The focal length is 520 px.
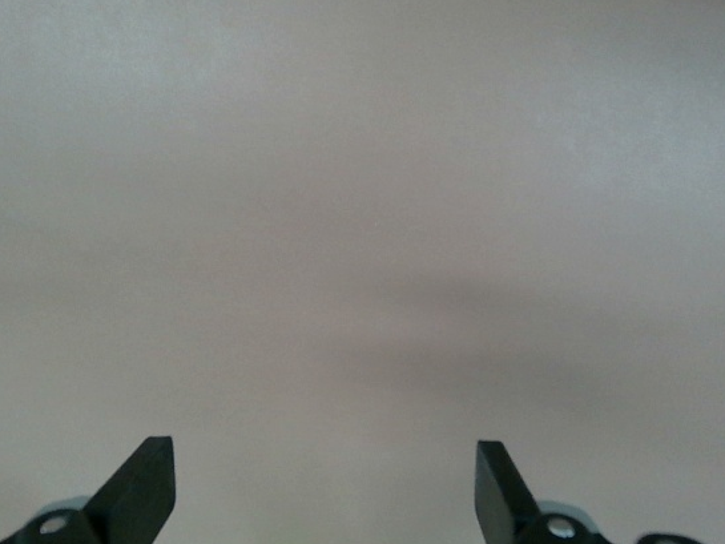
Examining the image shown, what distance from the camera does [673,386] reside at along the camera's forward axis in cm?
63.0

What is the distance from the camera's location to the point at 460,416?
2.031 feet

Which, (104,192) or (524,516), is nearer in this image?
(524,516)

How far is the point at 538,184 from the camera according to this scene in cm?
55.5

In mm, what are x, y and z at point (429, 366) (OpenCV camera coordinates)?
(77, 109, 600)

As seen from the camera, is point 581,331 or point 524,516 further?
point 581,331

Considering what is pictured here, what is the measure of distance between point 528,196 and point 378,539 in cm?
46.2

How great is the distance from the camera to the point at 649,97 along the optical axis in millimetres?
540

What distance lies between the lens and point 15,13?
47.7 centimetres

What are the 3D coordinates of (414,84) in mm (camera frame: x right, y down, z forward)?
(53, -191, 519)

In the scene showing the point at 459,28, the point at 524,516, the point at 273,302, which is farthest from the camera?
the point at 273,302

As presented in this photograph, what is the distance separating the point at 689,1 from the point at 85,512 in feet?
2.15

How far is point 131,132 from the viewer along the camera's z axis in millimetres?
511

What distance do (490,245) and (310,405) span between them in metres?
0.28

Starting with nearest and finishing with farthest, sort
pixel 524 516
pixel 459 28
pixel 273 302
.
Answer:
pixel 524 516, pixel 459 28, pixel 273 302

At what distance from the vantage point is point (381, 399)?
0.61 m

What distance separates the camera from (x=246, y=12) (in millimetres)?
491

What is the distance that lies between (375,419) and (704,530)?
1.576 feet

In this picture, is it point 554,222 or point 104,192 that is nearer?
point 104,192

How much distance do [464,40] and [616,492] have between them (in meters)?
0.58

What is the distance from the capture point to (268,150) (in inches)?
20.68

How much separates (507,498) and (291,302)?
0.46 m

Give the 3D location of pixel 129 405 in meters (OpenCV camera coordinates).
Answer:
(-0.264, 0.151, 0.584)
